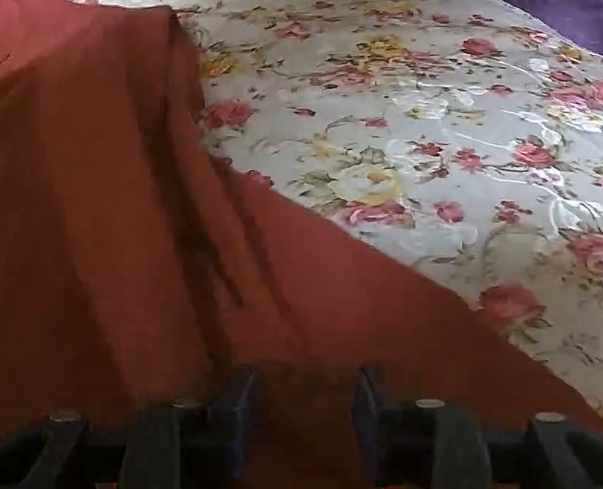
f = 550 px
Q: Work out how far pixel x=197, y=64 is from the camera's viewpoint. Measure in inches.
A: It's 12.3 in away.
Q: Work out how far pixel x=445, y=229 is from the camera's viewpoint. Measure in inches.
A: It's 9.1 in away.
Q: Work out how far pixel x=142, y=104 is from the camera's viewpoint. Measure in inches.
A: It's 10.7 in away.
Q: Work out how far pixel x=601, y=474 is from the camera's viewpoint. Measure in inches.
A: It's 2.7 in away.
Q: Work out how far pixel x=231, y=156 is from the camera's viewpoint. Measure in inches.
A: It's 10.3 in away.
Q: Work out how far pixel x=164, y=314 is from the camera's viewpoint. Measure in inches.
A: It's 7.4 in away.
